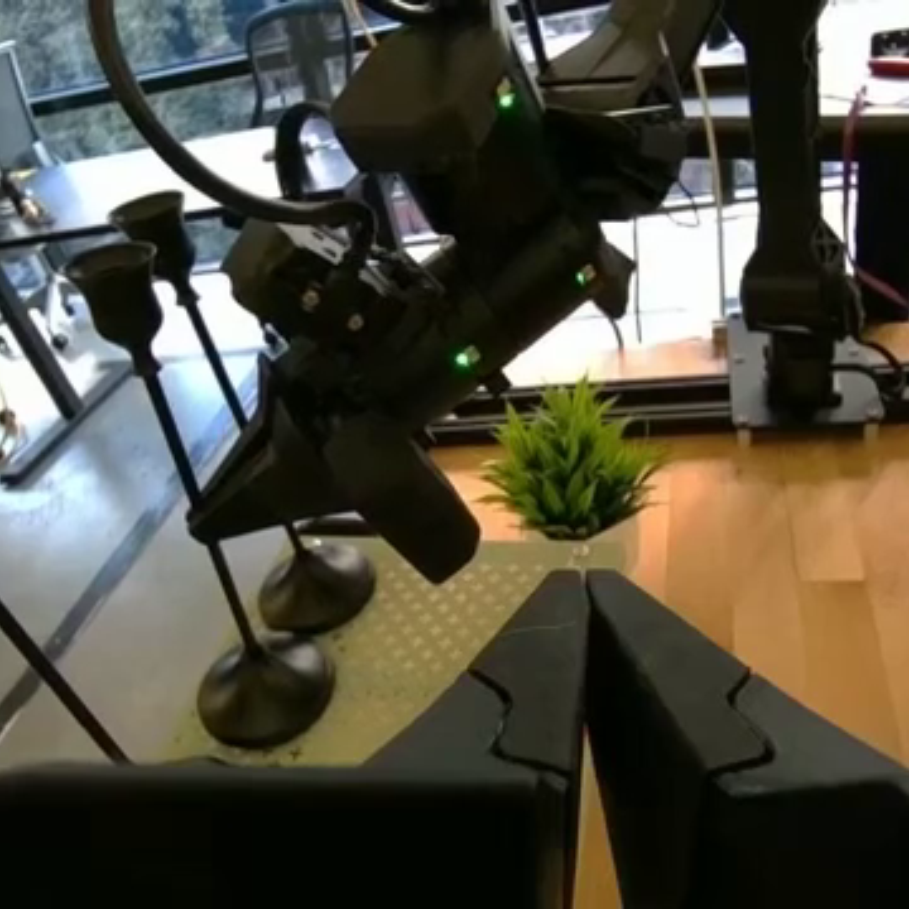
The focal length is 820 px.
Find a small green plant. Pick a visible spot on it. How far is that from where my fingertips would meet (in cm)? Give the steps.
Where the fingertips would meet: pixel (578, 606), depth ≈ 11.0 cm
Small green plant: pixel (571, 478), depth ≈ 55.2 cm
Forward = object depth − fingertip depth = 55.2 − 11.0 = 44.2 cm
Right of the fingertips ≈ 3.7 cm
Down from the fingertips ≈ -0.9 cm
Distance = √(forward² + right² + down²) = √(44.2² + 3.7² + (-0.9)²) = 44.4 cm
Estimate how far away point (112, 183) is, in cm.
247.9
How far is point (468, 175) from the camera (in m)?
0.298
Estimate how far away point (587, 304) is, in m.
0.355
